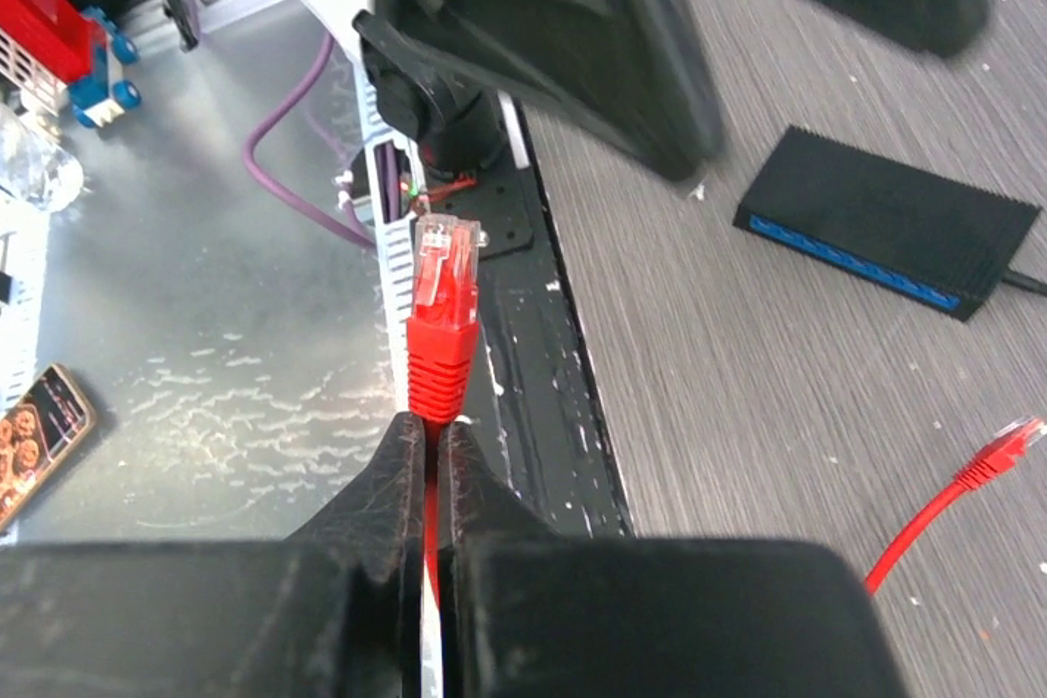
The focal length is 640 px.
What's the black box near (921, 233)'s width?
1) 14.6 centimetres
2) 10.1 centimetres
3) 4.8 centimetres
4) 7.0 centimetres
4
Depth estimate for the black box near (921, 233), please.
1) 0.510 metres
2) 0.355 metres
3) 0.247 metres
2
